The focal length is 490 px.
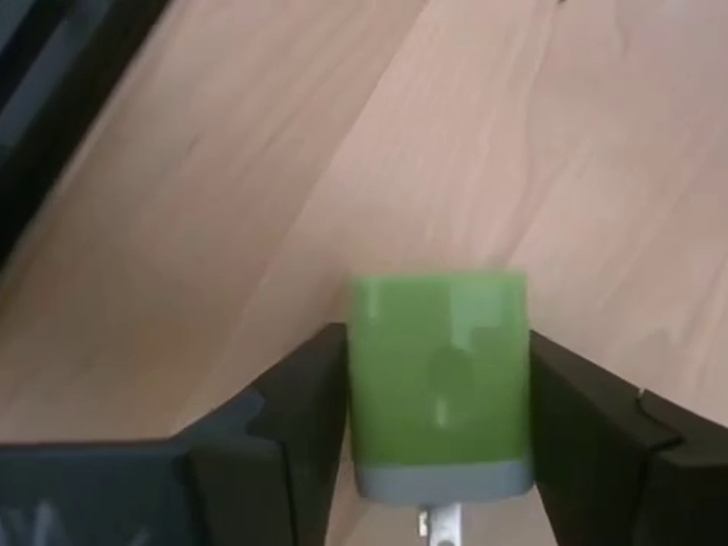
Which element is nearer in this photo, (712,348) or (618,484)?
(618,484)

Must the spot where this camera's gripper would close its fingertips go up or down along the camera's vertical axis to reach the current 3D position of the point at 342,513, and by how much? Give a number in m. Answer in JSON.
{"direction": "down", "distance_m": 0.033}

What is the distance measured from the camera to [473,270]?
107mm

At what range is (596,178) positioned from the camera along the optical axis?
0.110 m

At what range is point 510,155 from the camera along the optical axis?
0.108 meters

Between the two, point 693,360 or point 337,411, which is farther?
point 693,360

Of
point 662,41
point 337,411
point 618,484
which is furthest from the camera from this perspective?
point 662,41

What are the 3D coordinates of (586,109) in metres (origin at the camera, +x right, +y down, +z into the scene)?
(0.050, -0.037, 0.109)

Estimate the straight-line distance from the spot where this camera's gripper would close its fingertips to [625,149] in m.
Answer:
0.066

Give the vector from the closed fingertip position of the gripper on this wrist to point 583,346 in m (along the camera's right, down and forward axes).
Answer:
(0.036, -0.002, 0.001)

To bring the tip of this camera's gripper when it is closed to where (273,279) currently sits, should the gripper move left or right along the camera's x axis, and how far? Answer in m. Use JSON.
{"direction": "left", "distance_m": 0.032}

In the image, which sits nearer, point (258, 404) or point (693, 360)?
point (258, 404)

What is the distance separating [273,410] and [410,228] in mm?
53

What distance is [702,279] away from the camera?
0.366ft

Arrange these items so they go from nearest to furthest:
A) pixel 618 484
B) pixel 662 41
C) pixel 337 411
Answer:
1. pixel 618 484
2. pixel 337 411
3. pixel 662 41

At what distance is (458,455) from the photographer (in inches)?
3.10

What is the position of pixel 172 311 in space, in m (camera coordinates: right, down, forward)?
(-0.039, 0.008, 0.102)

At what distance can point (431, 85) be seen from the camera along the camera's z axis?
4.21 inches

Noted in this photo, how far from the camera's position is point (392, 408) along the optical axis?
80 mm

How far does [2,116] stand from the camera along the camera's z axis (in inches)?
3.80

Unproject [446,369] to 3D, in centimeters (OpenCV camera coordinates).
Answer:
(1.3, 1.6, 7.9)

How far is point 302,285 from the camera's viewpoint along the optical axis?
10.4 cm

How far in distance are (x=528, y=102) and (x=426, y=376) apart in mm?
67

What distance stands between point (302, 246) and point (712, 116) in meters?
0.099

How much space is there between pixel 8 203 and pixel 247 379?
59 mm

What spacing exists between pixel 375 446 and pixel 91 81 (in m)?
0.091

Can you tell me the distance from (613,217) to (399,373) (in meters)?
0.066
